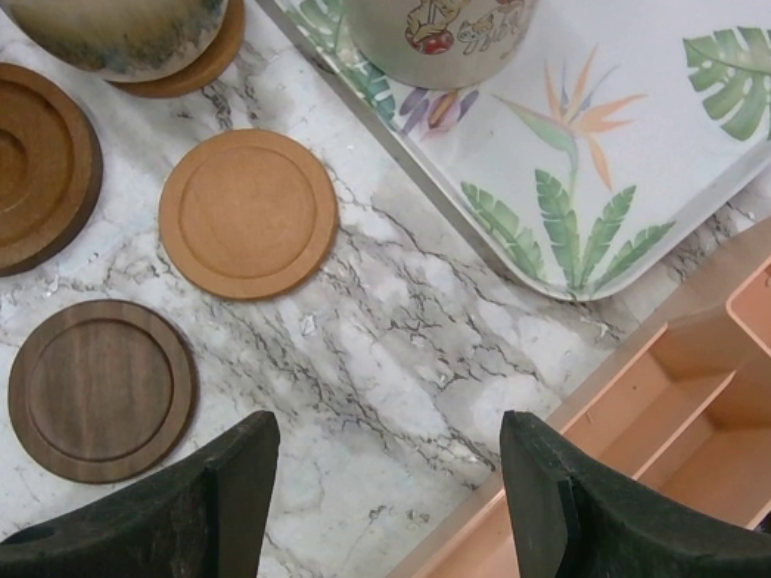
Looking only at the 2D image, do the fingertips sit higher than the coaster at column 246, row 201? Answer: No.
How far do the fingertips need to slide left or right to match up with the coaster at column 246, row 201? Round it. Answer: Left 8 cm.
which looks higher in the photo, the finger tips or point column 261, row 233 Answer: Point column 261, row 233.
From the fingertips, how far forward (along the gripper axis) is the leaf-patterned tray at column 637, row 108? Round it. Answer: 22 cm.
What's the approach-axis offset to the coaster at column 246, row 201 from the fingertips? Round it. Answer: 17 cm.
